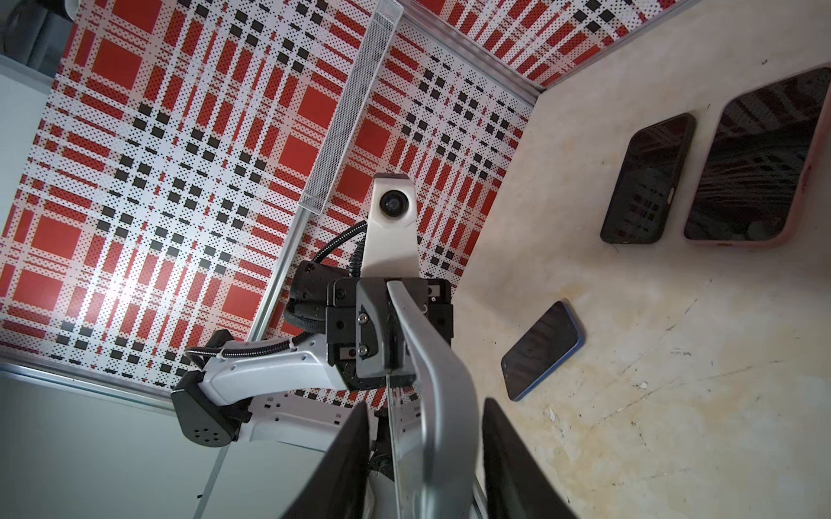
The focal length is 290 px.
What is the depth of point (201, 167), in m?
0.653
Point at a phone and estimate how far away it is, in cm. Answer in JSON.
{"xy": [552, 339], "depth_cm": 39.8}
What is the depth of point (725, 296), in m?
0.252
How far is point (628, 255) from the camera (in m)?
0.351
